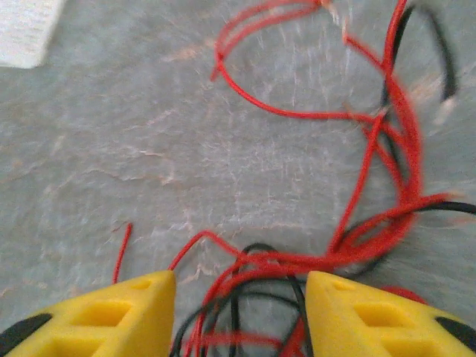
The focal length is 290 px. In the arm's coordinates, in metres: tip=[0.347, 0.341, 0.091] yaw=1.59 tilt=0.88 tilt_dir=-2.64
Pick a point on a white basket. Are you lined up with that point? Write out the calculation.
White basket: at (28, 21)
Going straight down, the gripper lands at: (298, 278)
Gap right in the picture ≈ -0.271 m
Gap up in the picture ≈ 0.255 m
Picture right, in the arm's axes = (cos(yaw), sin(yaw)) = (cos(1.59), sin(1.59)) = (-0.019, 1.000)
Picture up, in the arm's axes = (-sin(yaw), cos(yaw)) = (-1.000, -0.019)
Move = gap right × picture right + gap up × picture up = -0.271 × (-0.019, 1.000) + 0.255 × (-1.000, -0.019) = (-0.250, -0.276) m
New position = tip + move = (0.347, 0.341) + (-0.250, -0.276) = (0.097, 0.065) m
Distance to move = √((-0.250)² + (-0.276)²) = 0.372 m
Lined up (within 0.02 m)? 0.372 ≥ 0.02, so no
